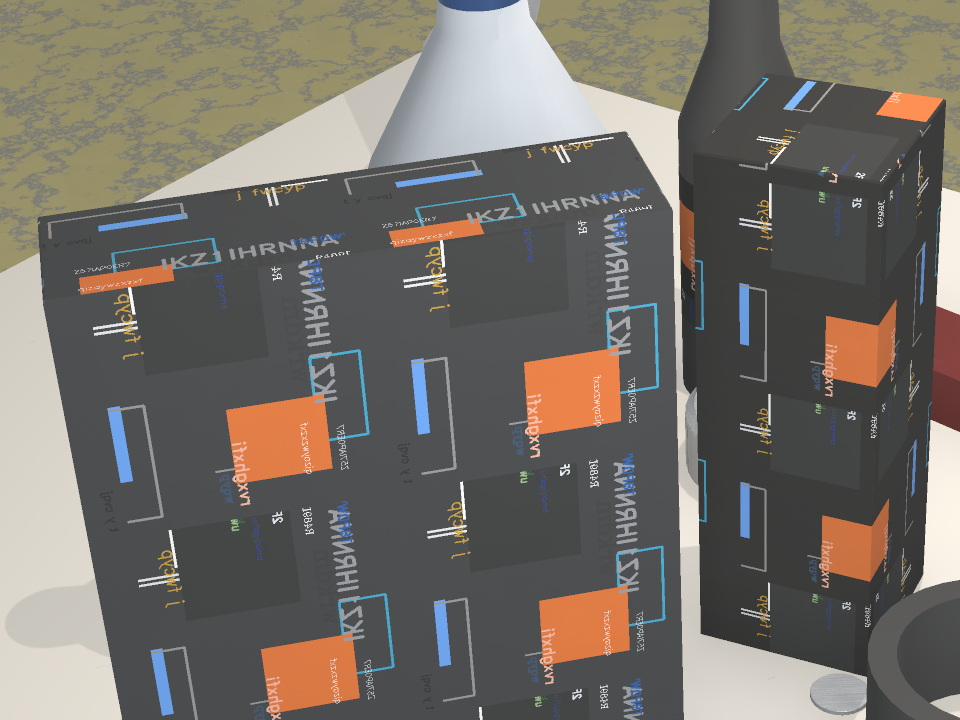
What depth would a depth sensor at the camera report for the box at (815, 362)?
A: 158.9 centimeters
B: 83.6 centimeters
B
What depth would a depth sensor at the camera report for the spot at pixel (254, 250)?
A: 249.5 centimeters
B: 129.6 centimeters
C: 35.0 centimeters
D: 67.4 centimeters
D
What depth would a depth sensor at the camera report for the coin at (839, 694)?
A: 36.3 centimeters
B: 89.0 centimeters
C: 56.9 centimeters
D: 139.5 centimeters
B
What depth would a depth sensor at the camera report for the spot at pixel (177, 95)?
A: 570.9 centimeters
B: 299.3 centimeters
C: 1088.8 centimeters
B
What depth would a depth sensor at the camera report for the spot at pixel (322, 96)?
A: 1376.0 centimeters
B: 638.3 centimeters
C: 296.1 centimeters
C
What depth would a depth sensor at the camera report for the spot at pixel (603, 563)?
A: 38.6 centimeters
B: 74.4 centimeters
B
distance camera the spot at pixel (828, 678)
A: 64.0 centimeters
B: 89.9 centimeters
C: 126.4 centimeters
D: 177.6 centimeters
B
